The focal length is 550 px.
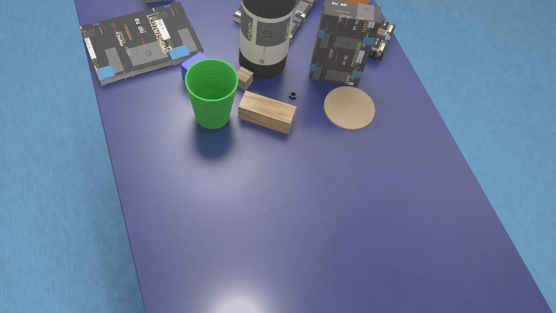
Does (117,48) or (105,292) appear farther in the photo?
(105,292)

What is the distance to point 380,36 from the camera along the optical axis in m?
1.041

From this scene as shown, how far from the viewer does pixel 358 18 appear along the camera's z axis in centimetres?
86.5

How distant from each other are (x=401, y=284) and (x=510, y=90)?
4.061ft

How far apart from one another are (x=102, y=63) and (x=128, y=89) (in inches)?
2.54

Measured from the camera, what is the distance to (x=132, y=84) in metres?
0.964

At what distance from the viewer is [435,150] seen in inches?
37.58

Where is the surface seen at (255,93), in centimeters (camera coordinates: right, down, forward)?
(-3.9, -10.8, 93.7)

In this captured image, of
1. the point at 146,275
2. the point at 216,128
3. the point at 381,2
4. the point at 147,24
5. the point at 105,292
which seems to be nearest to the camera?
the point at 146,275

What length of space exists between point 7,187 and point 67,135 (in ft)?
0.707

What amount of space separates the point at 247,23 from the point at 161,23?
21.2 centimetres

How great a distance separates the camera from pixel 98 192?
1511 mm

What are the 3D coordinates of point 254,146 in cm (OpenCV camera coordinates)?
(-3.9, -1.7, 92.4)

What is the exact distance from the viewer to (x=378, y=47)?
1.027 meters

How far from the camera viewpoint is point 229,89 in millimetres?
911

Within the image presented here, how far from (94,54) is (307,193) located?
45.0 cm

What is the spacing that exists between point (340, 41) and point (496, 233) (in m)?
0.404

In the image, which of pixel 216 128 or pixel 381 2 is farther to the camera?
pixel 381 2

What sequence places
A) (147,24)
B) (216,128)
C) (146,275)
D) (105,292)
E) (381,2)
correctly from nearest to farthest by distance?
(146,275)
(216,128)
(147,24)
(105,292)
(381,2)

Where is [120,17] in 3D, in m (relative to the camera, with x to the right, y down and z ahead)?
(-0.294, -0.259, 1.015)

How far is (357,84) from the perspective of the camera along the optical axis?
1.003 m

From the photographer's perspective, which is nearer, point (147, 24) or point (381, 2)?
point (147, 24)

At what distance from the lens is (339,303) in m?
0.805
